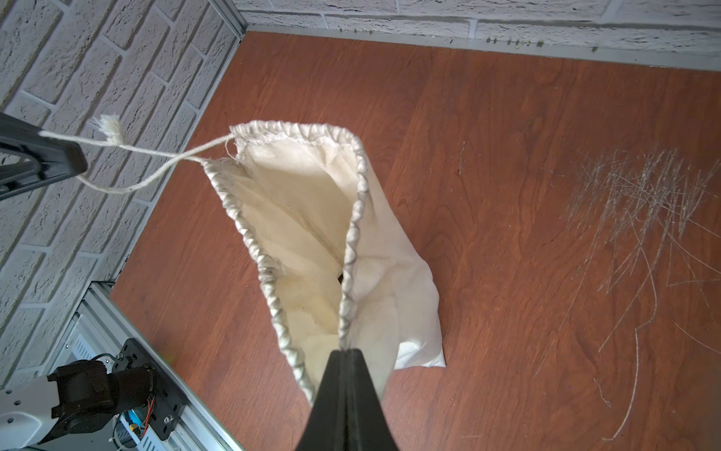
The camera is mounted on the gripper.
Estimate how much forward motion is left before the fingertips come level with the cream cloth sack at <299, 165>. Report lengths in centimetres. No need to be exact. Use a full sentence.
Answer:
In the pointing direction, the distance still to close between the jaws and the cream cloth sack at <299, 165> is 7 centimetres.
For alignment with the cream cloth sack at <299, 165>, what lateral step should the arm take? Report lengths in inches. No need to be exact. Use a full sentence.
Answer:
I need to move sideways to line up with the cream cloth sack at <299, 165>, and the move is 1 inch to the left.
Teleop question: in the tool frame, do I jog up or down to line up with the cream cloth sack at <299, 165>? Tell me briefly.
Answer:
It's up in the gripper's frame.
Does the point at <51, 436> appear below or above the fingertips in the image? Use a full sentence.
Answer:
The point at <51, 436> appears below the fingertips in the image.
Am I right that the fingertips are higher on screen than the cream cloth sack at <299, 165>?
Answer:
No.
